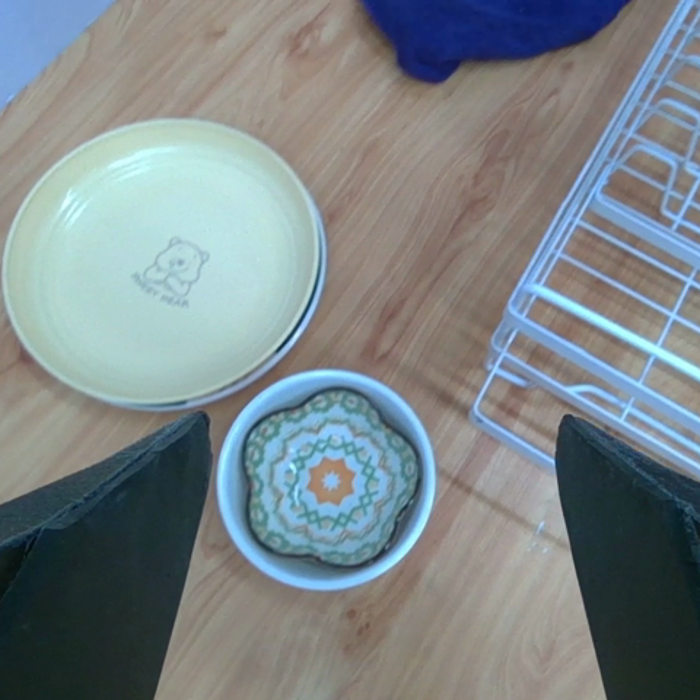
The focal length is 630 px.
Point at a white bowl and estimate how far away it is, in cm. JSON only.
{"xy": [298, 572], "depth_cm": 32.3}
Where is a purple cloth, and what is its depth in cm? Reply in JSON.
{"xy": [444, 32], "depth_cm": 46.1}
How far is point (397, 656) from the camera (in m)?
0.364
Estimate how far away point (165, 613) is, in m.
0.119
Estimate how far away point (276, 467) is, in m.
0.371
